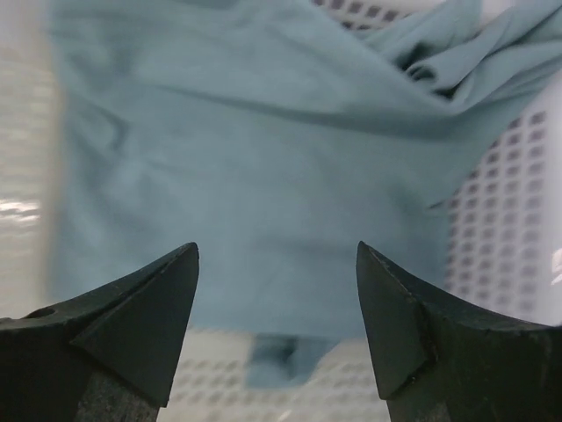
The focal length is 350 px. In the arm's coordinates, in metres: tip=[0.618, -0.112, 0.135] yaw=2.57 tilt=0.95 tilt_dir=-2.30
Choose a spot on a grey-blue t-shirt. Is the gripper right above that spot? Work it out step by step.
Grey-blue t-shirt: at (246, 149)
Where the gripper would land: (250, 242)
Gap right in the image: about -0.005 m
Gap up in the image: about 0.068 m
Image right, in the arm's axes = (cos(yaw), sin(yaw)) = (cos(2.57), sin(2.57)) = (-0.841, 0.541)
Image up, in the arm's axes = (-sin(yaw), cos(yaw)) = (-0.541, -0.841)
Move = gap right * image right + gap up * image up = -0.005 * (-0.841, 0.541) + 0.068 * (-0.541, -0.841) = (-0.033, -0.060) m
Target = tip + move = (0.618, -0.112) + (-0.033, -0.060) = (0.585, -0.172) m
Length of the move = sqrt((-0.033)^2 + (-0.060)^2) = 0.068 m
Lined up (within 0.02 m)? 0.068 >= 0.02, so no
